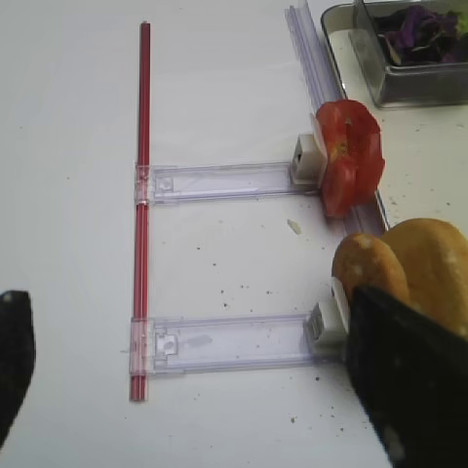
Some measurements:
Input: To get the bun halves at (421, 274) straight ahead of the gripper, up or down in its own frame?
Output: down
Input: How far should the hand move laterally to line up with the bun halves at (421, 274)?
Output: right by 12.6 cm
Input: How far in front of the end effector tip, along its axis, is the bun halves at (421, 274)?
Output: approximately 12.6 cm
